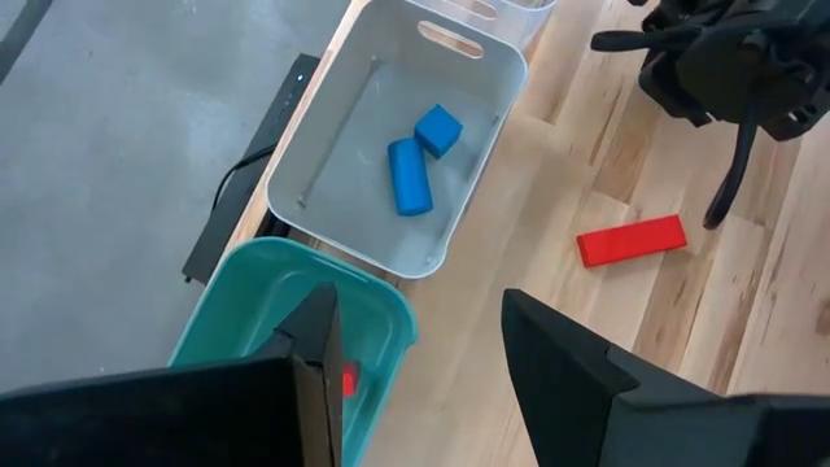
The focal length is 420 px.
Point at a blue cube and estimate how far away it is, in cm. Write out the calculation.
Pixel: (438, 127)
Opposite edges: (422, 146), (452, 117)
Span in the image = √((452 - 422)² + (146 - 117)²) = 42 px
True span ≈ 3.5 cm
Depth = focal length × true span / span in the image = 420 × 3.5 / 42 = 35.0 cm
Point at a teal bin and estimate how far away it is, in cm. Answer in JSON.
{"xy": [266, 276], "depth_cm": 34.9}
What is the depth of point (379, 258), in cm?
36.7
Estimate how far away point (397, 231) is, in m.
0.370
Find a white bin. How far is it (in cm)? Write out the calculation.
Pixel: (396, 75)
Opposite edges: (314, 97), (480, 172)
Span in the image = √((480 - 314)² + (172 - 97)²) = 182 px
True span ≈ 15.4 cm
Depth = focal length × true span / span in the image = 420 × 15.4 / 182 = 35.5 cm
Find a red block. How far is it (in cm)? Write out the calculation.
Pixel: (612, 245)
Opposite edges: (581, 252), (682, 230)
Span in the image = √((682 - 581)² + (252 - 230)²) = 103 px
True span ≈ 9.2 cm
Depth = focal length × true span / span in the image = 420 × 9.2 / 103 = 37.5 cm
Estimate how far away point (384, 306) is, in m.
0.357
